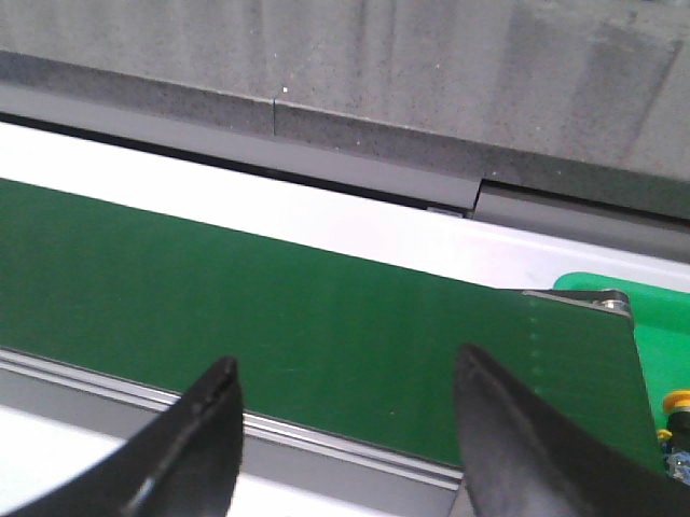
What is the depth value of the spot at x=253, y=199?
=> 22.4 in
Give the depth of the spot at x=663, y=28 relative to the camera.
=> 33.5 in
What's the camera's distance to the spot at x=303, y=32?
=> 27.1 in
